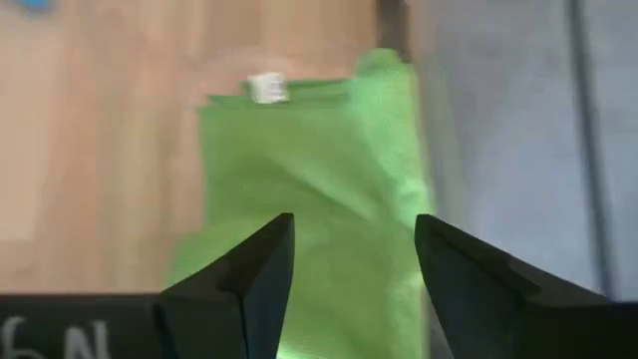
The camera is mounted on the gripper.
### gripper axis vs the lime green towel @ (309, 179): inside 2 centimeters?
No

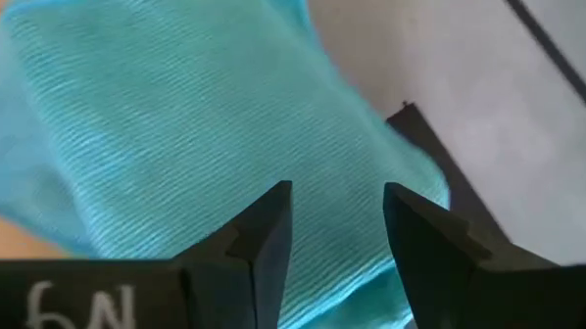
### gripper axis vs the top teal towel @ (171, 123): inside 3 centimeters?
No

